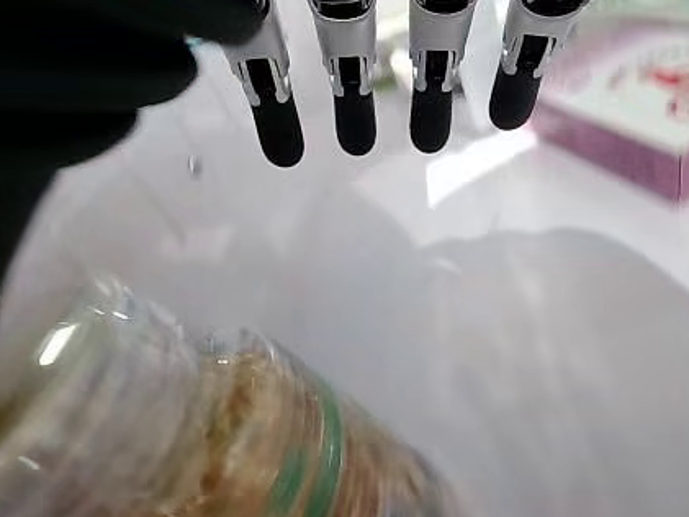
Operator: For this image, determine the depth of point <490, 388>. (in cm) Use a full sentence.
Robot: The z-distance from the camera to point <490, 388> is 15 centimeters.
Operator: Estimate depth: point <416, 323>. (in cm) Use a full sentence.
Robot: From the lens, point <416, 323> is about 19 centimeters away.
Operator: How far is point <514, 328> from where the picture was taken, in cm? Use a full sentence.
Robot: Point <514, 328> sits 17 centimeters from the camera.
